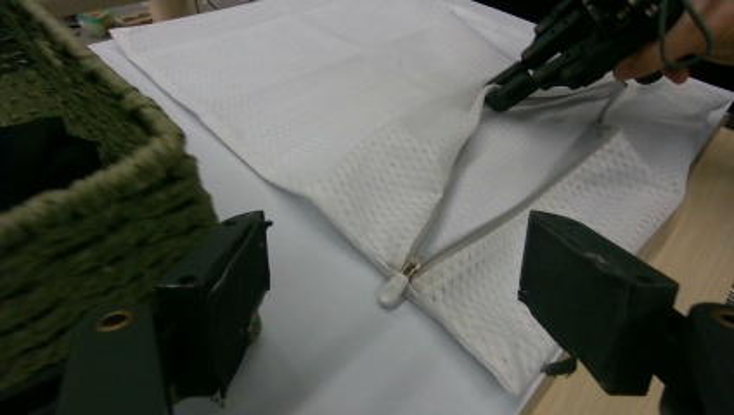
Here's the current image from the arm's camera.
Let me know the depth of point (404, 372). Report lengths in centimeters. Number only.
18.0
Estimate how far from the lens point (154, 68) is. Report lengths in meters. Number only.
0.356
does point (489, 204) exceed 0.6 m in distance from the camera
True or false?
False
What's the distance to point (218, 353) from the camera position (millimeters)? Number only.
69
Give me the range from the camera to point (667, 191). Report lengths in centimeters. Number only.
27.9
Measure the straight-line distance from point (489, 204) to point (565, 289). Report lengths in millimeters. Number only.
182
